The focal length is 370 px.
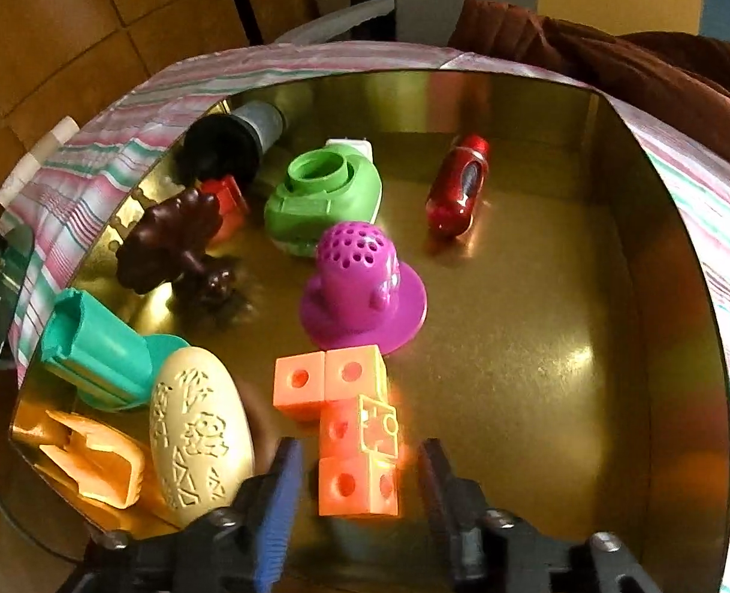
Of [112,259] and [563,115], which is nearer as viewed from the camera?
[112,259]

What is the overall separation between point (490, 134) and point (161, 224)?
215 millimetres

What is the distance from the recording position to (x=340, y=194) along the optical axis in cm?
15.7

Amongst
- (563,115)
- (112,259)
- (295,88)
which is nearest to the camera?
(112,259)

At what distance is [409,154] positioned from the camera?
9.34 inches

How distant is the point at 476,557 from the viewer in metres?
0.062

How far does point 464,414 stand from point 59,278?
33.5 cm

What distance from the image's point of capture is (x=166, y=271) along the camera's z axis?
0.534 feet

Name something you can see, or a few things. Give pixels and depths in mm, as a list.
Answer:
- gold tin [661, 303]: 121 mm

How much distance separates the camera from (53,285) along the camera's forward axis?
0.240 meters

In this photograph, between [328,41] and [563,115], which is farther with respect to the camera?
[328,41]

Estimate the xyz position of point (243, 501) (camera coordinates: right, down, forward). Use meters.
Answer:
(-0.032, 0.053, 0.082)

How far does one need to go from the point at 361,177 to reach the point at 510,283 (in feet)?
0.282

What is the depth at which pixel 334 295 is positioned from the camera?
14.1 cm

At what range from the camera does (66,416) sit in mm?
127

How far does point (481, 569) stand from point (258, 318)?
0.151 m

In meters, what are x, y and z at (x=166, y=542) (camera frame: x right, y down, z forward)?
(-0.047, 0.055, 0.062)

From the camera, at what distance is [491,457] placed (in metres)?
0.125
